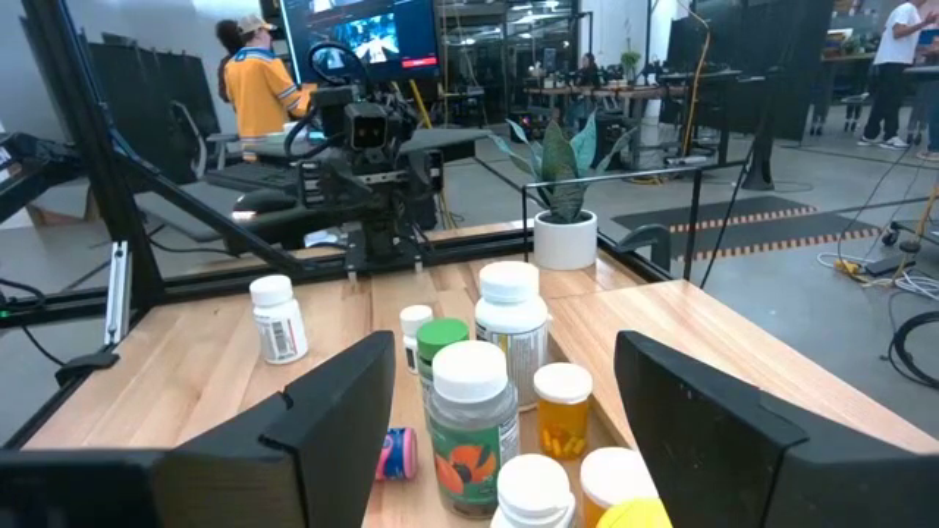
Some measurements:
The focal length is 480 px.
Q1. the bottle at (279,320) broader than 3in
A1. no

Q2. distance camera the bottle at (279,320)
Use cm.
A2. Roughly 52.5cm.

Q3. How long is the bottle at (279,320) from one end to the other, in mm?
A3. Approximately 102mm.

